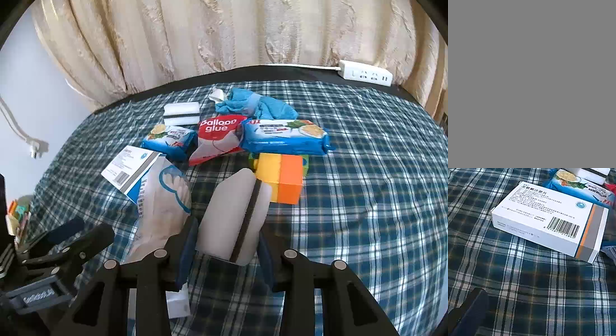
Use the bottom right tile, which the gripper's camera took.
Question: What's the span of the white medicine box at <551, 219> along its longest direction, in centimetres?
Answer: 10.1 centimetres.

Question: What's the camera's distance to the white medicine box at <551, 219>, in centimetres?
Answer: 16.3 centimetres.

